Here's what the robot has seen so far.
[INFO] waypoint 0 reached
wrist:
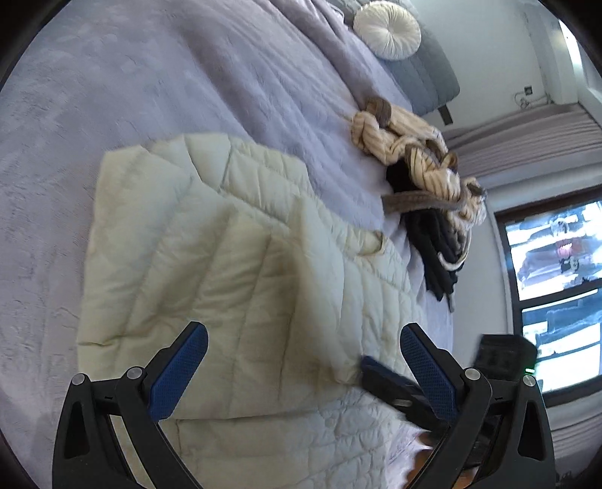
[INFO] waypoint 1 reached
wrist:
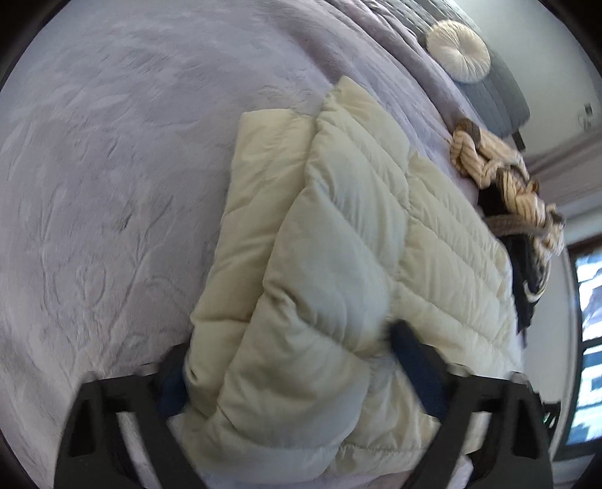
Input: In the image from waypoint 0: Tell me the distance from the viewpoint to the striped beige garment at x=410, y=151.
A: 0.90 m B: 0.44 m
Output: B: 0.44 m
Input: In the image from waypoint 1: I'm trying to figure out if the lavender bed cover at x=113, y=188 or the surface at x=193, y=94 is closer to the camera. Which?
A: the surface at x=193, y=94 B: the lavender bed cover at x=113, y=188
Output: B: the lavender bed cover at x=113, y=188
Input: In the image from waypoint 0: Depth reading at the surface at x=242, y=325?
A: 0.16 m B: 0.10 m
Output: A: 0.16 m
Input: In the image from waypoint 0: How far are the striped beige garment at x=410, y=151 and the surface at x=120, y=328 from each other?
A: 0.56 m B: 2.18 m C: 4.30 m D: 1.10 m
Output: A: 0.56 m
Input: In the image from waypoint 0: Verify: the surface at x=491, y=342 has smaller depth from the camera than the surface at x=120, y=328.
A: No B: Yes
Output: A: No
